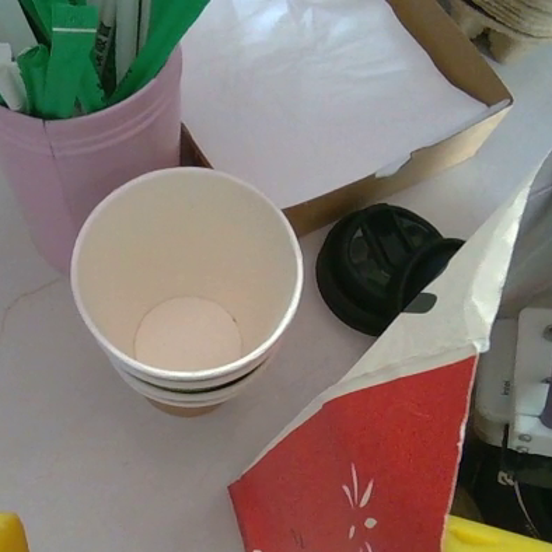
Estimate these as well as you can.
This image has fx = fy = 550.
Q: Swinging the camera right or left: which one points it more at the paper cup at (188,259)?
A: left
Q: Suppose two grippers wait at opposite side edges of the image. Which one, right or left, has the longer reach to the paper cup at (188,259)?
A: right
